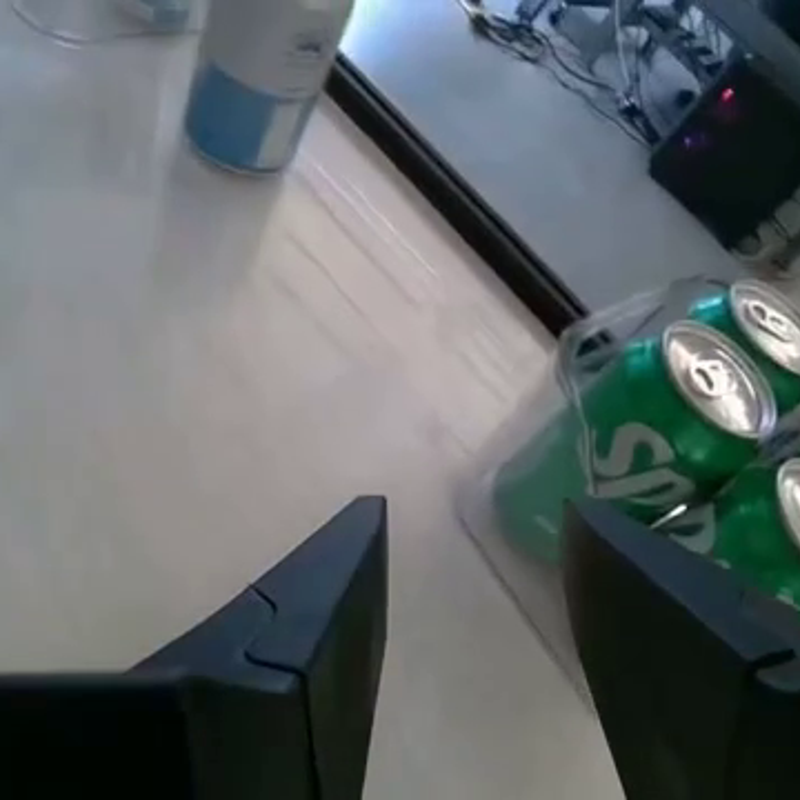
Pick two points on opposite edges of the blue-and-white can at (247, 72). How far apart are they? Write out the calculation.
Actual size ≈ 6.3 cm
Edge pixels: (198, 59), (318, 92)
Size in the image = √((318 - 198)² + (92 - 59)²) = 124 px
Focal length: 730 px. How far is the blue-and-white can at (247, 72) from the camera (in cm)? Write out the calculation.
Depth = focal length × actual size / size in the image = 730 × 6.3 / 124 = 37.1 cm
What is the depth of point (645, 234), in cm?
261.9
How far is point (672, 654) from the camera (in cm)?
7.0
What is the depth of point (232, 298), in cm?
36.4
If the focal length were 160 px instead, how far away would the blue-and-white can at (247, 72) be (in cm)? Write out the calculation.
Depth = focal length × actual size / size in the image = 160 × 6.3 / 124 = 8.1 cm
